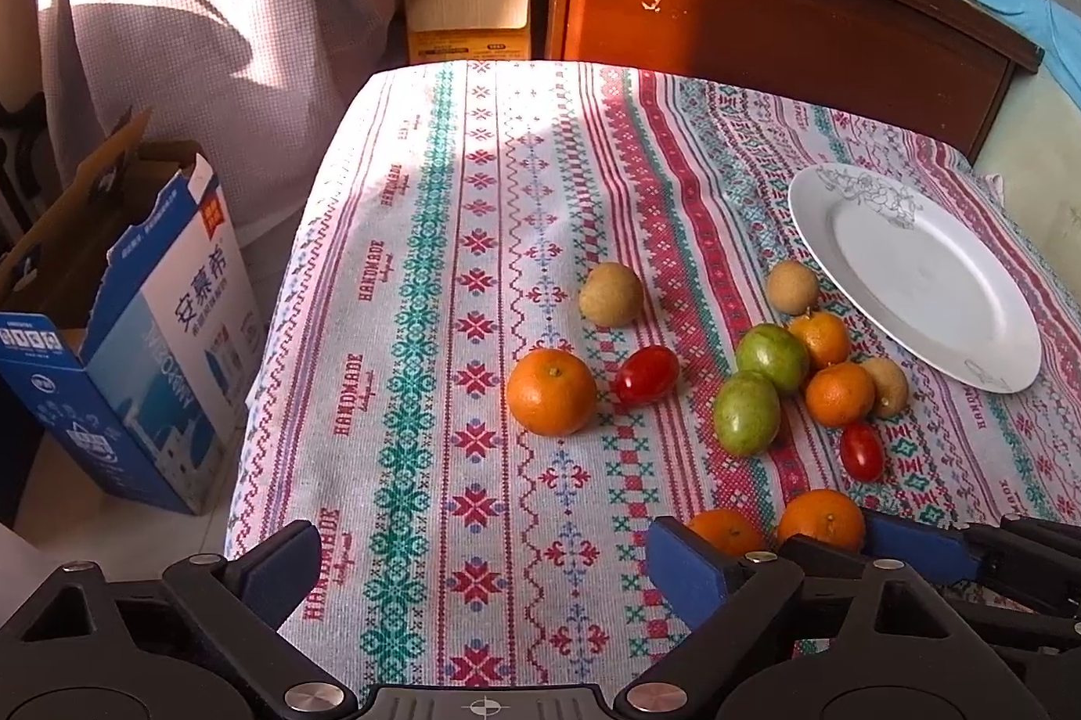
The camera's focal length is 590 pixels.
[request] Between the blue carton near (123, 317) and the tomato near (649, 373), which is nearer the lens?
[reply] the tomato
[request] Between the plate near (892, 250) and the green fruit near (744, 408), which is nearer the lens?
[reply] the green fruit
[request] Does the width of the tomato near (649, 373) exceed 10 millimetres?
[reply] yes
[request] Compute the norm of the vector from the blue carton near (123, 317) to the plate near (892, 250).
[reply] 55 centimetres
